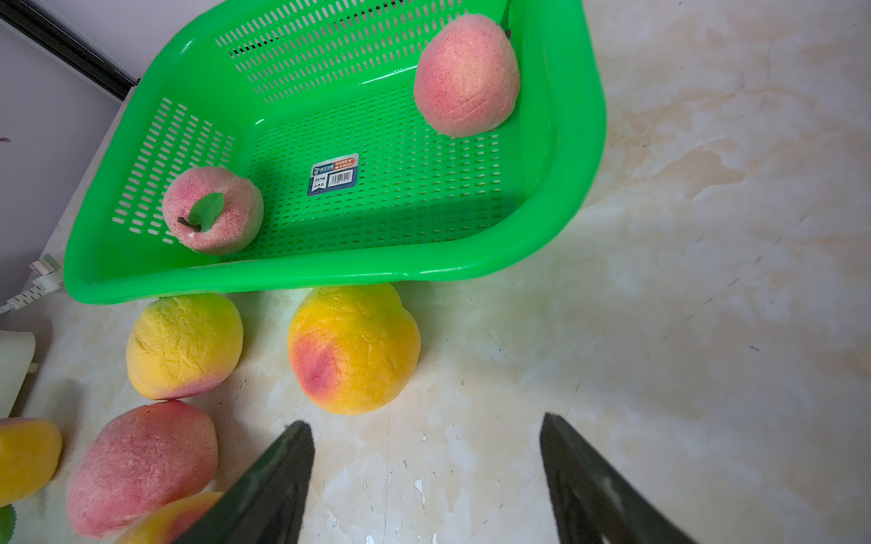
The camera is 20.6 cm above the table.
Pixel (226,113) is 3.6 cm above the table.
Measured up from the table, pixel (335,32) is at 4.9 cm.
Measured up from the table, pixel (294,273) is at 9.4 cm.
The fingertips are 10.5 cm off the table.
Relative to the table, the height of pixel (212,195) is 5.4 cm.
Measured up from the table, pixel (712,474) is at 0.0 cm.
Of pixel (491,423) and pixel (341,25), pixel (341,25) is higher.
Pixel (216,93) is 5.1 cm above the table.
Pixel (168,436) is 5.0 cm above the table.
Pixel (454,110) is 4.2 cm above the table.
